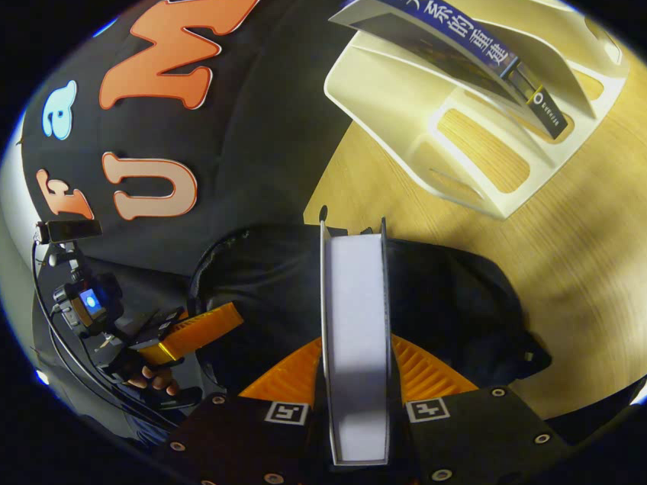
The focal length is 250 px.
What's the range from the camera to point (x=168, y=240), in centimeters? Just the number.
78.6
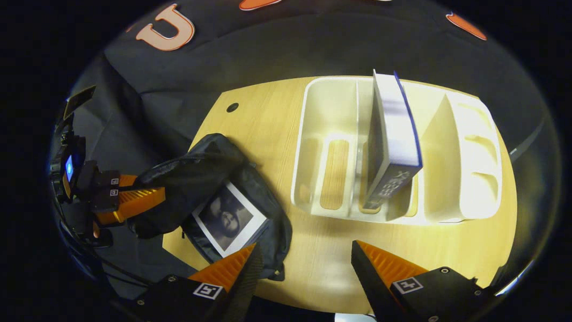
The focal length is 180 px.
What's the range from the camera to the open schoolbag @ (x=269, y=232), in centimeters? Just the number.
31.0
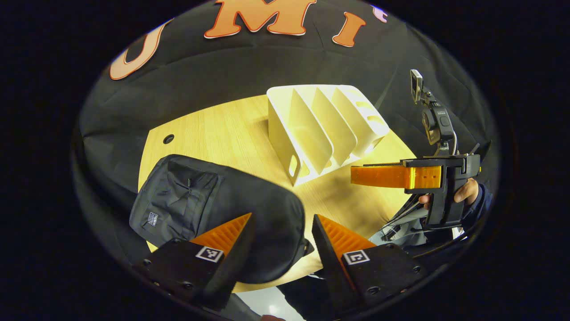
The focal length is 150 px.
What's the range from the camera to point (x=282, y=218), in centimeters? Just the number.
31.2
